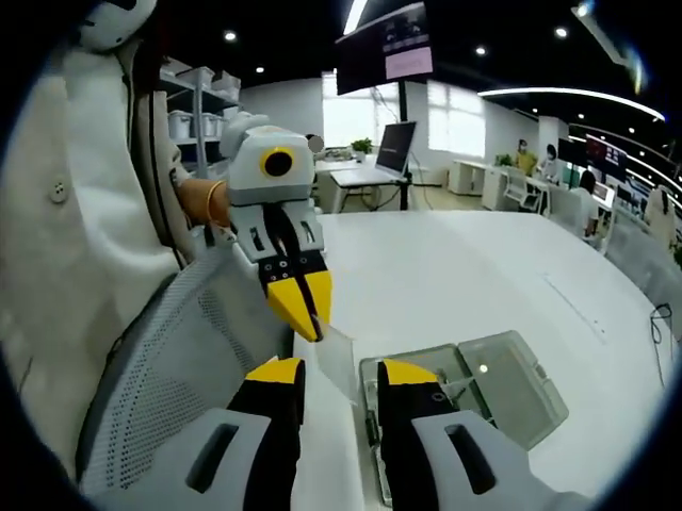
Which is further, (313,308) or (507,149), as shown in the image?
(507,149)

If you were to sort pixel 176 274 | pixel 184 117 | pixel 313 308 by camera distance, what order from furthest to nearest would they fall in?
1. pixel 184 117
2. pixel 176 274
3. pixel 313 308

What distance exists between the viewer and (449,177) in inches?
168.01

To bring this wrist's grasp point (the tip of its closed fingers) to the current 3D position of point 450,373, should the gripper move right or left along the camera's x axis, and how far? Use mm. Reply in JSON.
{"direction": "right", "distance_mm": 128}

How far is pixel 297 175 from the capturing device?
0.182 meters

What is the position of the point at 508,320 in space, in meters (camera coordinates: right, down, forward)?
(0.286, 0.104, 0.299)

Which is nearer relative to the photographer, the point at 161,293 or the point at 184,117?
the point at 161,293

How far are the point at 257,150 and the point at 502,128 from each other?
6287 millimetres

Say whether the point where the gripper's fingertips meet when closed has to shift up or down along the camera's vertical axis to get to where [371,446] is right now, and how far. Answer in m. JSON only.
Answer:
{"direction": "down", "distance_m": 0.103}

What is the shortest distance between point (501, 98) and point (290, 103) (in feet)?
16.465

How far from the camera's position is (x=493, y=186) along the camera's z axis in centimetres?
298.2

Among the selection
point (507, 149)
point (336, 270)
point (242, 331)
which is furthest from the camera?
point (507, 149)

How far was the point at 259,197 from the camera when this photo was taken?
0.597 feet

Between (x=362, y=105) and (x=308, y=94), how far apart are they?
116.0 cm

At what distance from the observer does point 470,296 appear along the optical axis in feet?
1.206

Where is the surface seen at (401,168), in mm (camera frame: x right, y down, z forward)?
(230, -357, 805)

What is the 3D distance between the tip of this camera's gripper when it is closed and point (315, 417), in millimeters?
140

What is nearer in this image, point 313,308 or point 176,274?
point 313,308

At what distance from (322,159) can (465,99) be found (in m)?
3.835

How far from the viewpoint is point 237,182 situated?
163mm

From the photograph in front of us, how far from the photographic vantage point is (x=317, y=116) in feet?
12.948

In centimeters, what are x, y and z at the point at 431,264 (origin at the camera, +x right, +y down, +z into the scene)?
(19.7, 0.9, 47.2)

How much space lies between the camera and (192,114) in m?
1.432

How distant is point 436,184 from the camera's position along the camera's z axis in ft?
15.037

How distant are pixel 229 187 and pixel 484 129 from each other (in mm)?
5932

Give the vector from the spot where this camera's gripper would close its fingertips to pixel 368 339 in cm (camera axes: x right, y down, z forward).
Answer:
(3.3, 5.0, 17.9)

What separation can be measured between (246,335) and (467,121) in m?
5.722
